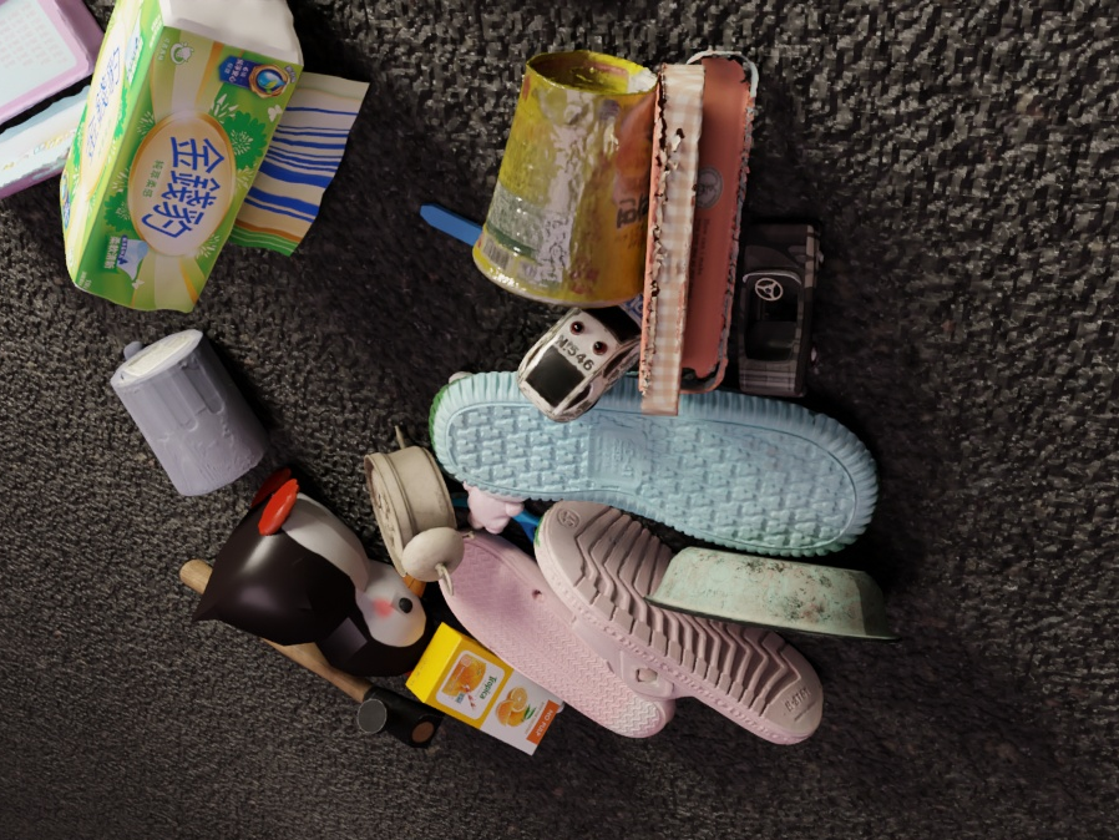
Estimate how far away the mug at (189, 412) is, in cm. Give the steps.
Edges: (132, 342), (224, 487)
Actual size: about 13.6 cm
Apparent size = sqrt((224 - 132)^2 + (487 - 342)^2) = 172 px
Focal length: about 1140 px
Depth = focal length * actual size / apparent size = 1140 * 13.6 / 172 = 90.1 cm
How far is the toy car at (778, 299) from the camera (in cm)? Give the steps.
Edges: (784, 222), (769, 396)
Actual size: about 9.2 cm
Apparent size = sqrt((784 - 769)^2 + (396 - 222)^2) = 175 px
Depth = focal length * actual size / apparent size = 1140 * 9.2 / 175 = 59.9 cm
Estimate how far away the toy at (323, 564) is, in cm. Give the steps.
Edges: (205, 565), (426, 640)
Actual size: about 19.1 cm
Apparent size = sqrt((426 - 205)^2 + (640 - 565)^2) = 233 px
Depth = focal length * actual size / apparent size = 1140 * 19.1 / 233 = 93.5 cm
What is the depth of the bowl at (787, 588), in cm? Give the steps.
Edges: (647, 598), (895, 634)
Actual size: about 15.5 cm
Apparent size = sqrt((895 - 647)^2 + (634 - 598)^2) = 251 px
Depth = focal length * actual size / apparent size = 1140 * 15.5 / 251 = 70.4 cm
